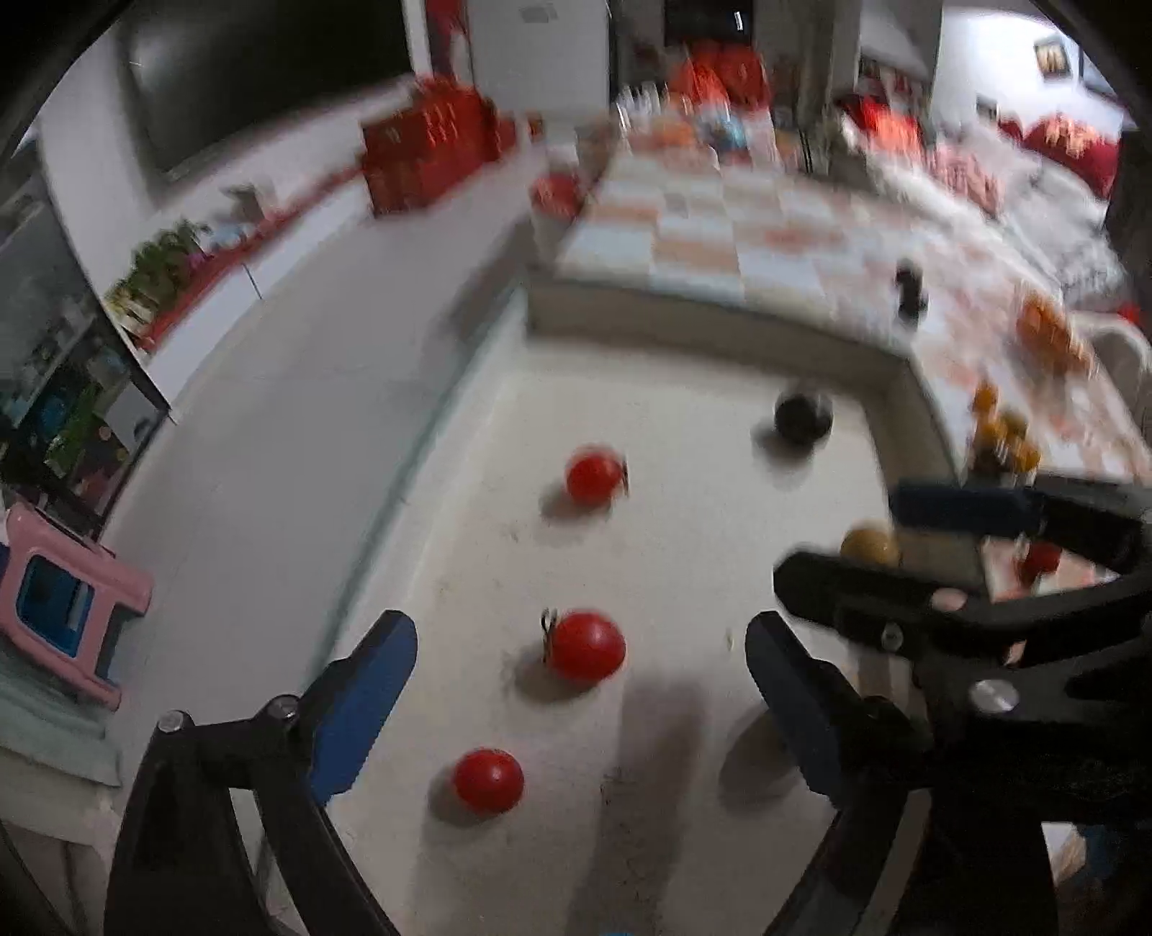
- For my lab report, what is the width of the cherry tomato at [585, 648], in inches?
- 0.9 inches
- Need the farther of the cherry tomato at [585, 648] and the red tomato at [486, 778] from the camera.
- the cherry tomato
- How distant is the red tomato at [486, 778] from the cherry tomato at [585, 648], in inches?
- 1.8 inches
